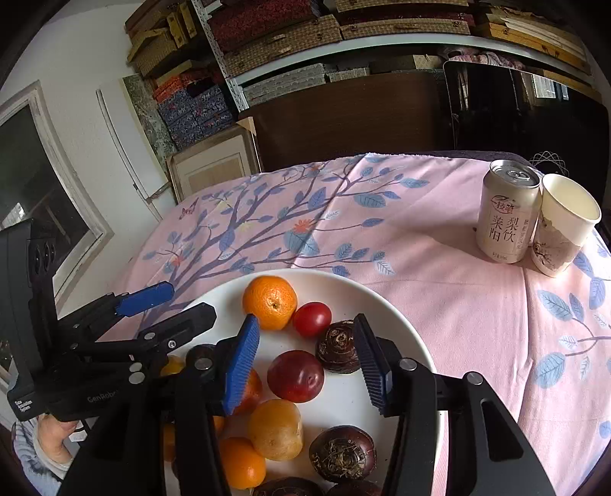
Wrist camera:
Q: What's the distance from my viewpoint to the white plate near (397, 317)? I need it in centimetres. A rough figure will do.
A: 15 cm
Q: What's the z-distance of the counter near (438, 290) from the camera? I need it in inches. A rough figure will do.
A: 7 in
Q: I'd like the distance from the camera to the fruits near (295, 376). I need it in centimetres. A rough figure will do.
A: 13 cm
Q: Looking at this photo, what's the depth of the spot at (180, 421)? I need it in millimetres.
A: 47 mm
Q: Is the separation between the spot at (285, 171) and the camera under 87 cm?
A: Yes
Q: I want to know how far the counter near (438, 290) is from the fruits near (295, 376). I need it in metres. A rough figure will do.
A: 0.14 m
